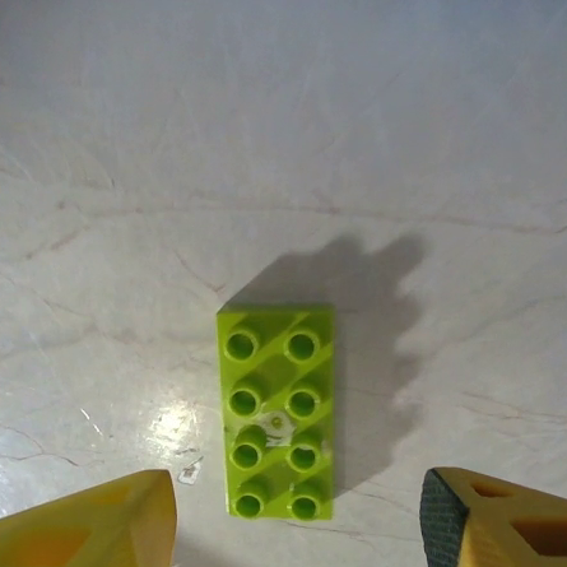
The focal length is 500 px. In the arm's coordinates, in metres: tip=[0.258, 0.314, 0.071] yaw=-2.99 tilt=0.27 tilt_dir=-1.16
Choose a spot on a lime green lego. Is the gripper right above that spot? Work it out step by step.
Lime green lego: pixel (275, 349)
Going straight down, the gripper lands at: (309, 408)
Error right in the image ~ -0.009 m
Error up in the image ~ 0.016 m
Image right, in the arm's axes = (cos(yaw), sin(yaw)) = (cos(-2.99), sin(-2.99)) = (-0.989, -0.151)
Image up, in the arm's axes = (-sin(yaw), cos(yaw)) = (0.151, -0.989)
Move = error right * image right + error up * image up = -0.009 * (-0.989, -0.151) + 0.016 * (0.151, -0.989) = (0.011, -0.014) m
Target = tip + move = (0.258, 0.314) + (0.011, -0.014) = (0.269, 0.300) m
Length of the move = sqrt(0.011**2 + (-0.014)**2) = 0.018 m
Lined up (within 0.02 m)? 0.018 < 0.02, so yes
